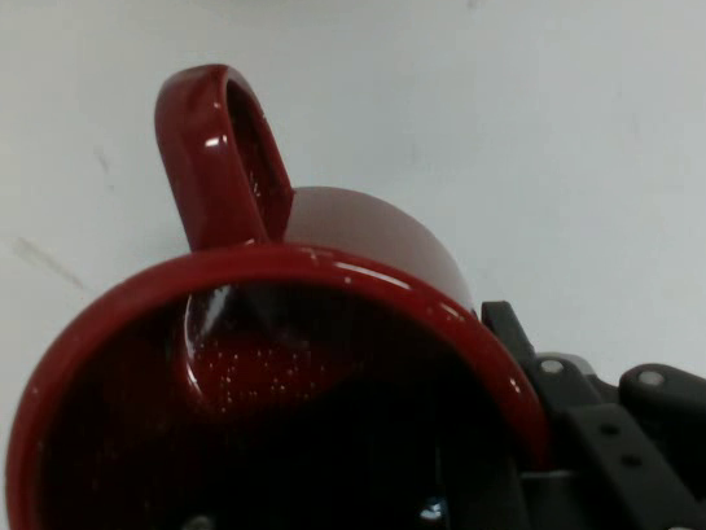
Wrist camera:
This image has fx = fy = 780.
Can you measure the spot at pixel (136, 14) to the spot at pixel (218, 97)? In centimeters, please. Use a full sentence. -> The distance from the spot at pixel (136, 14) to the spot at pixel (218, 97) is 21.3 cm.
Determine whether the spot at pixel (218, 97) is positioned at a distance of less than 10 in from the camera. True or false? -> true
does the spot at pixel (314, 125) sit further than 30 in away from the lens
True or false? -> false
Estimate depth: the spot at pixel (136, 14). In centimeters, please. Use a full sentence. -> The estimated depth of the spot at pixel (136, 14) from the camera is 33.9 cm.
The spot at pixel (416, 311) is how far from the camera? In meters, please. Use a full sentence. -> The spot at pixel (416, 311) is at a depth of 0.127 m.
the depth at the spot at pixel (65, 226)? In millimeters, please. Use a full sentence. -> The camera sees the spot at pixel (65, 226) at a depth of 328 mm.
